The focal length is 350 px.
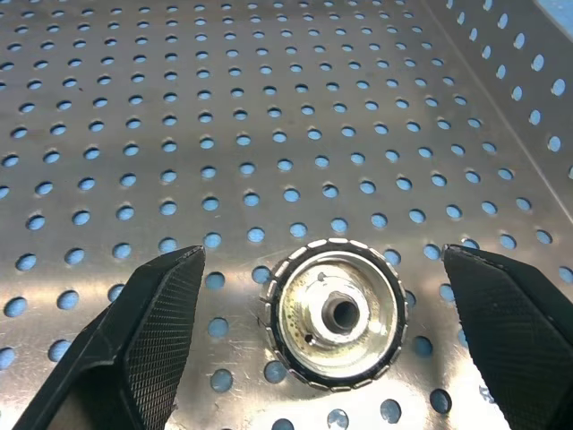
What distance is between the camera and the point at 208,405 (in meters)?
0.110

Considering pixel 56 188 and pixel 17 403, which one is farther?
pixel 56 188

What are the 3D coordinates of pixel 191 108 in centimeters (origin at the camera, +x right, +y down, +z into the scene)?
(-4.5, -5.3, 17.9)

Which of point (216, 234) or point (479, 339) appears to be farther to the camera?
point (216, 234)

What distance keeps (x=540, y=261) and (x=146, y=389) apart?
15.5cm

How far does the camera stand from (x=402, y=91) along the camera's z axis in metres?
0.195

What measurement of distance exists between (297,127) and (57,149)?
112 millimetres

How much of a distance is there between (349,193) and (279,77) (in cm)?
8.2

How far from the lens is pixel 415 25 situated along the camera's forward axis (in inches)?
8.98

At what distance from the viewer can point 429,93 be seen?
0.196 meters

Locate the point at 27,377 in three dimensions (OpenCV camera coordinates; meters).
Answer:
(-0.080, 0.052, 0.111)

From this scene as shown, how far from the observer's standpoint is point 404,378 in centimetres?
11.6

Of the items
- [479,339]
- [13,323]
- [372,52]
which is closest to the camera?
[479,339]

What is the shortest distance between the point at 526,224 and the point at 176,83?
0.600ft

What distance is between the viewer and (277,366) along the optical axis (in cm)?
11.6

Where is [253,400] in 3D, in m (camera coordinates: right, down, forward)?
(-0.008, 0.059, 0.110)

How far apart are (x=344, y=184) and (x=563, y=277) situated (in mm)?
96

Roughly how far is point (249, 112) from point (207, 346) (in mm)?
114

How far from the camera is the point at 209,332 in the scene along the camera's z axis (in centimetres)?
12.1

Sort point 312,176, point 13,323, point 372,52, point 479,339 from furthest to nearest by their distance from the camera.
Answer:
1. point 372,52
2. point 312,176
3. point 13,323
4. point 479,339

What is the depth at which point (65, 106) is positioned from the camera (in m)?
0.181

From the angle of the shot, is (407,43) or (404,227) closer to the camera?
(404,227)

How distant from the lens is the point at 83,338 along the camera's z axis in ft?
0.202
